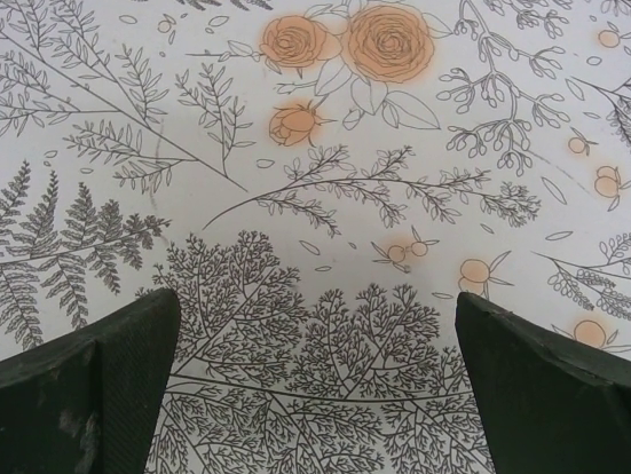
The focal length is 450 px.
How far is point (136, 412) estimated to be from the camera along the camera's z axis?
0.376 ft

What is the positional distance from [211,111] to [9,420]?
14.4 centimetres

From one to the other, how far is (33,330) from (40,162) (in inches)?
2.67

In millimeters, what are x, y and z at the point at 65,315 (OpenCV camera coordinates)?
(-94, 30, 166)

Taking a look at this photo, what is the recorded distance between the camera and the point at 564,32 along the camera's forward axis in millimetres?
198

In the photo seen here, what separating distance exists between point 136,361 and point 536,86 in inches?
7.36

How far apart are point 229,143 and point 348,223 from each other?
5.9 cm

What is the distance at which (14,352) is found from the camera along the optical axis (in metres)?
0.163

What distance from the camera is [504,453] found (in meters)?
0.108

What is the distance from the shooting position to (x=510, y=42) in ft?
0.646

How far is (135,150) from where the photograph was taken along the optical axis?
183 mm

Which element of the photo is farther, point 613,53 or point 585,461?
point 613,53

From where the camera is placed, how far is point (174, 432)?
0.157 m

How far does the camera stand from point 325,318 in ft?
0.548

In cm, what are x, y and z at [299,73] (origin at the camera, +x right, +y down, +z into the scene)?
(-0.7, -7.0, 19.2)

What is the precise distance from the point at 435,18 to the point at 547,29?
0.050 meters

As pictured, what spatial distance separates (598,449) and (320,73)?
6.50 inches

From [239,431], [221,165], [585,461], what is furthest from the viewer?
[221,165]

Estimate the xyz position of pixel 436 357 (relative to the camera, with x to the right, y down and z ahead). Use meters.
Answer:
(0.045, 0.044, 0.164)

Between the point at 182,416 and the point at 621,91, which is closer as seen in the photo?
the point at 182,416

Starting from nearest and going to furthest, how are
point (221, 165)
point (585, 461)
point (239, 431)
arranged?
point (585, 461)
point (239, 431)
point (221, 165)

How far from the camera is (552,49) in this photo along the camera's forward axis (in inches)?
7.72

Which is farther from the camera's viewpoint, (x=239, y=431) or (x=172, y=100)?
(x=172, y=100)
